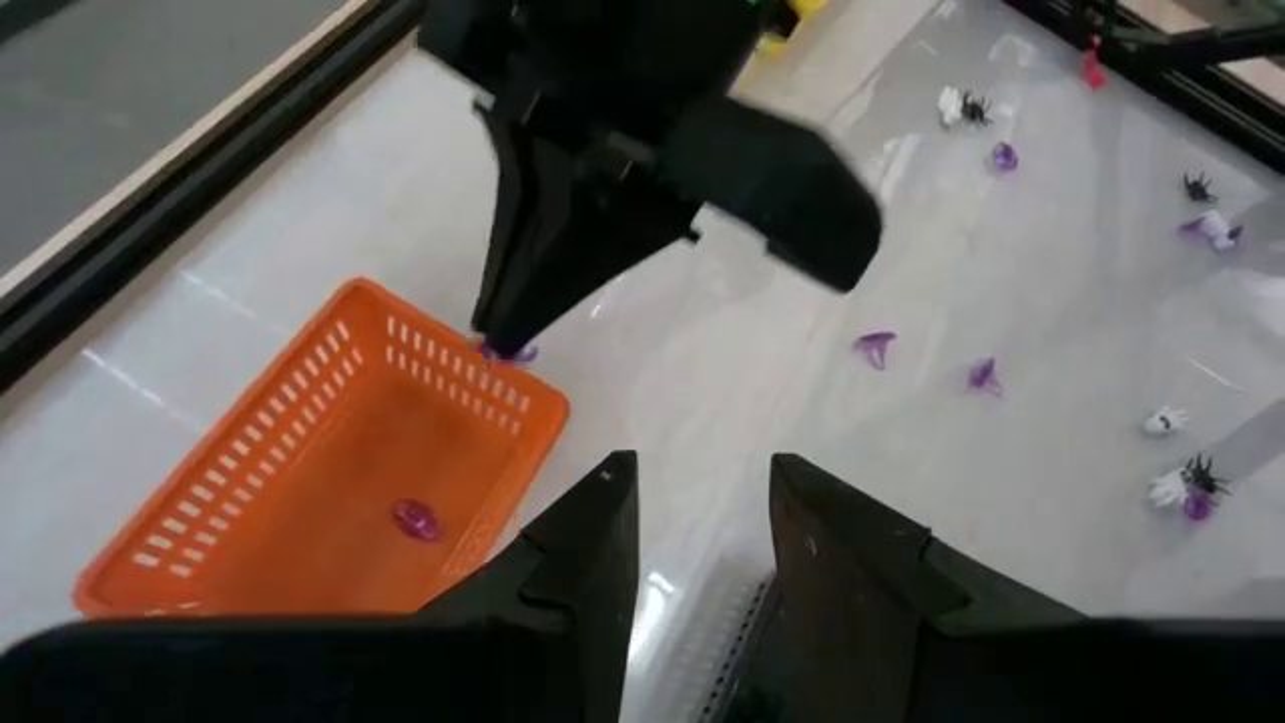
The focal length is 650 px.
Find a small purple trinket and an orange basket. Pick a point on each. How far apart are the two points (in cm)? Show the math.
Small purple trinket: pixel (412, 515), depth ≈ 30.3 cm
Orange basket: pixel (382, 424), depth ≈ 31.5 cm
Offset across the image ≈ 4.5 cm
Depth offset = 31.5 - 30.3 = 1.2 cm
Straight-line distance = sqrt(offset across the image^2 + depth offset^2) = sqrt(4.5^2 + 1.2^2) = 4.7 cm
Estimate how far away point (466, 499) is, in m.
0.313
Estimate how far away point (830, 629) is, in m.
0.080
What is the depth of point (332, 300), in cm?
27.5
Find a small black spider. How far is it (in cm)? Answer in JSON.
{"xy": [1197, 183], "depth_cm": 56.5}
